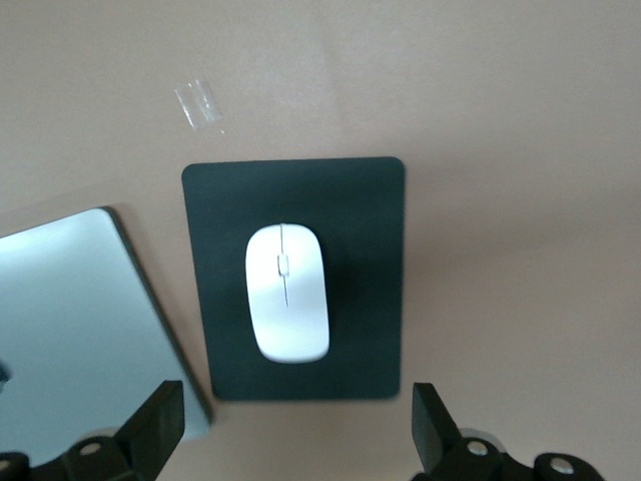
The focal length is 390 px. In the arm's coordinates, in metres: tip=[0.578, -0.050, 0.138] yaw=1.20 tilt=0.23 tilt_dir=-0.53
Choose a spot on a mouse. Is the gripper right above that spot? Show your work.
Mouse: at (287, 293)
Going straight down, the gripper lands at: (315, 274)
Offset right in the picture ≈ -0.021 m
Offset up in the picture ≈ -0.013 m
Picture right, in the arm's axes = (cos(yaw), sin(yaw)) = (cos(1.20), sin(1.20)) = (0.362, 0.932)
Picture up, in the arm's axes = (-sin(yaw), cos(yaw)) = (-0.932, 0.362)
Move = offset right × picture right + offset up × picture up = -0.021 × (0.362, 0.932) + (-0.013) × (-0.932, 0.362) = (0.005, -0.024) m
Goal = tip + move = (0.578, -0.050) + (0.005, -0.024) = (0.583, -0.074) m
Length of the move = √(0.005² + (-0.024)²) = 0.025 m
Lined up (within 0.02 m)? 0.025 ≥ 0.02, so no
